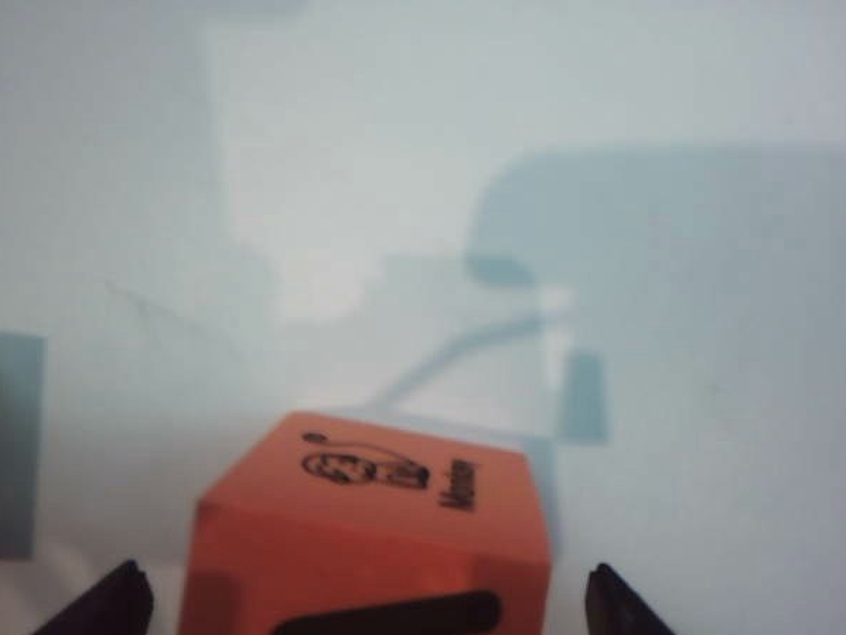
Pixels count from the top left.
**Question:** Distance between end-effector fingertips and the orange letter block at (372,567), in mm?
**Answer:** 15 mm

